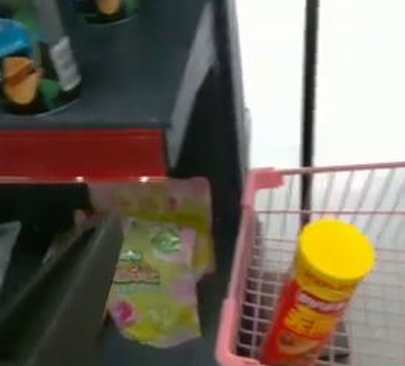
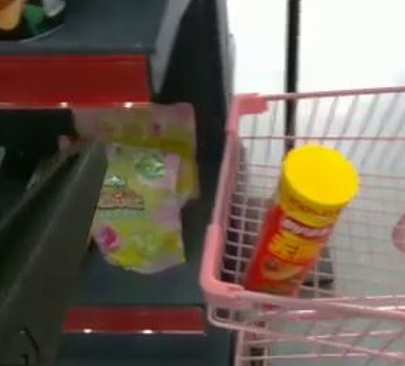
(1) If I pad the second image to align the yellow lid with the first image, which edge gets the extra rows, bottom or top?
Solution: top
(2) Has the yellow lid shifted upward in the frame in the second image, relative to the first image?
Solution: yes
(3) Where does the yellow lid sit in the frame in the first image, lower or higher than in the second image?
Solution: lower
